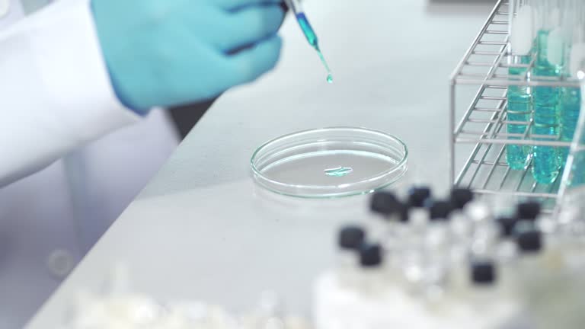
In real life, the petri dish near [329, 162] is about 3.7in long.
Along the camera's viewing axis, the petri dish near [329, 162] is 26.7in out.
